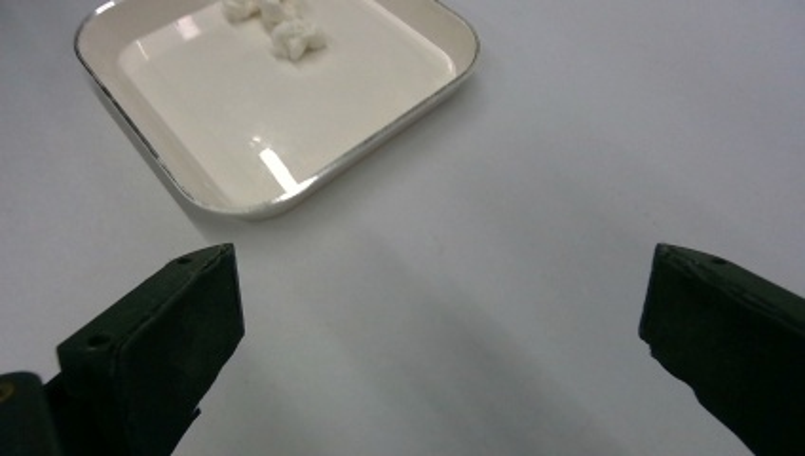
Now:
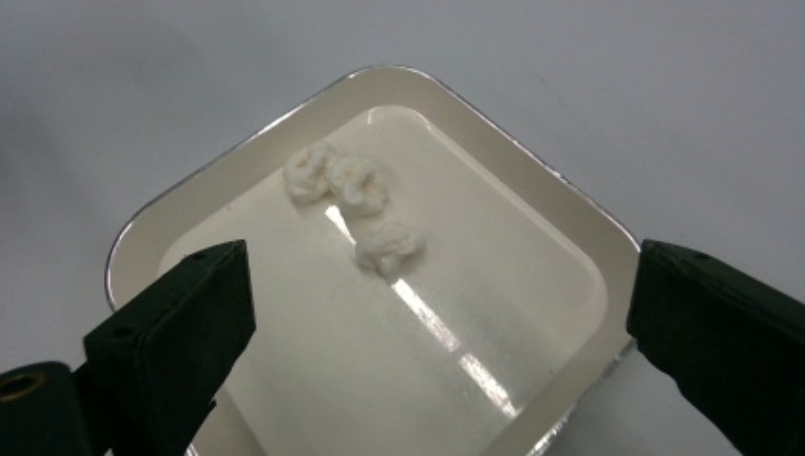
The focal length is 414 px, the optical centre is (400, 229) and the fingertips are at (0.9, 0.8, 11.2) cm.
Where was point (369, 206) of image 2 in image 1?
[284, 13]
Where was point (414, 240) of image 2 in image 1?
[315, 28]
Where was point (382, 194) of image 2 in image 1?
[295, 9]
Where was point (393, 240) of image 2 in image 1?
[299, 26]
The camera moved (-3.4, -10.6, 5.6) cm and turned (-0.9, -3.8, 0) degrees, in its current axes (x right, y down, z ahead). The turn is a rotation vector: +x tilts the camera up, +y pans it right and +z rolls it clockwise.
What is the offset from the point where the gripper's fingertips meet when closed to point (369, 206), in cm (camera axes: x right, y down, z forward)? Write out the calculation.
In image 1: (284, 13)
Lens distortion: small
With the camera's turn undone = (284, 13) rotated by (0.9, 3.8, 0) degrees = (312, 8)
Disparity in y = 8 - 206 = -198 px
Pixels from centre = 8 - 229 = -221 px
Depth = (focal length × move down - pixels from centre × move ahead) / disparity = (414 × (-10.6) - (-221) × 5.6) / (-198) = (-4388.4 - (-1237.6)) / (-198) = -3150.8 / (-198) = 15.9 cm
Right of the camera = (x - centre x) × depth / focal length = (369 - 400) × 15.9 / 414 = -1.2 cm
Down from the camera = (y - centre y) × depth / focal length = (206 - 229) × 15.9 / 414 = -0.9 cm
From the fingertips = (right, down, depth) - fingertips = (-1.2, -0.9, 15.9) - (0.9, 0.8, 11.2) = (-2.1, -1.7, 4.7) cm
Would closing now pinch that exact spot? no
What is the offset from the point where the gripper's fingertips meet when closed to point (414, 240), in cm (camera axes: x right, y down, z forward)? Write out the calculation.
In image 1: (315, 28)
Lens distortion: small
With the camera's turn undone = (315, 28) rotated by (0.9, 3.8, 0) degrees = (343, 22)
Disparity in y = 22 - 240 = -218 px
Pixels from centre = 22 - 229 = -207 px
Depth = (focal length × move down - pixels from centre × move ahead) / disparity = (414 × (-10.6) - (-207) × 5.6) / (-218) = (-4388.4 - (-1159.2)) / (-218) = -3229.2 / (-218) = 14.8 cm
Right of the camera = (x - centre x) × depth / focal length = (414 - 400) × 14.8 / 414 = 0.5 cm
Down from the camera = (y - centre y) × depth / focal length = (240 - 229) × 14.8 / 414 = 0.4 cm
From the fingertips = (right, down, depth) - fingertips = (0.5, 0.4, 14.8) - (0.9, 0.8, 11.2) = (-0.4, -0.4, 3.6) cm
Would closing now pinch that exact spot? no
